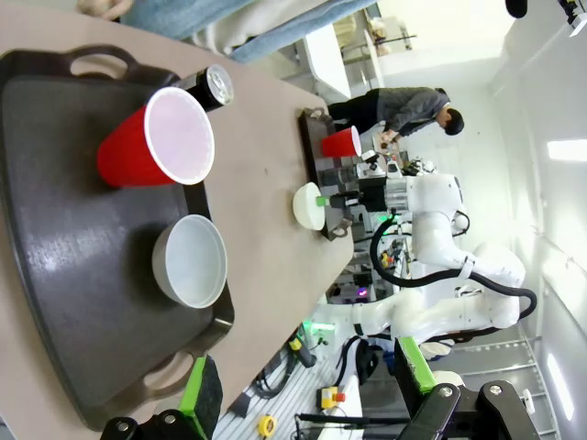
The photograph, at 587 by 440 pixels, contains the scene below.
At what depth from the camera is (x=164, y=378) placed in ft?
1.24

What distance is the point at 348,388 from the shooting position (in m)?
1.36

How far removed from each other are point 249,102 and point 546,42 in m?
3.60

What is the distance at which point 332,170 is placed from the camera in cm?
96.0

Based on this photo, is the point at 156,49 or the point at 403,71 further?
the point at 403,71

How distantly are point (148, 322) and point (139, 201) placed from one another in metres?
0.15

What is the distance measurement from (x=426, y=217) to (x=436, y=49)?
13.698ft

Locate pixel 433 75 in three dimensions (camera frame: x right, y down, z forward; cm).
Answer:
(201.5, -208.1, 393.9)

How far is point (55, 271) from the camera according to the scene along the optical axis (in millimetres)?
276

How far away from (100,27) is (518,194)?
4978mm

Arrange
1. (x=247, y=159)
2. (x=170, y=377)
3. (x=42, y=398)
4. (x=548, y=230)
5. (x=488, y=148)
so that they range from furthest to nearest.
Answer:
1. (x=488, y=148)
2. (x=548, y=230)
3. (x=247, y=159)
4. (x=170, y=377)
5. (x=42, y=398)

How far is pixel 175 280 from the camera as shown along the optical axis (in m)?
0.40

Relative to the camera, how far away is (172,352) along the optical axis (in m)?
0.40

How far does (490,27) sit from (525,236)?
2.84 meters

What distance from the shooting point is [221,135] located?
0.57 metres

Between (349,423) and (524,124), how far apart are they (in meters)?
4.24

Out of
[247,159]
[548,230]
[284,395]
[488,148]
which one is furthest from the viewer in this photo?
[488,148]

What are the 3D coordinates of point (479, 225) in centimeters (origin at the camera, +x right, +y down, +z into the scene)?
(286.3, -3.3, 438.4)

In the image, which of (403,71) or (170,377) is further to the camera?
(403,71)

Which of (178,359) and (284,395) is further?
(284,395)

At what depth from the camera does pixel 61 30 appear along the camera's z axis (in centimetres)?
27.5

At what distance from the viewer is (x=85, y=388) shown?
10.98 inches

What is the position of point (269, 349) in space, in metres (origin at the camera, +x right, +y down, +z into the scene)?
(-0.033, 0.235, 0.609)
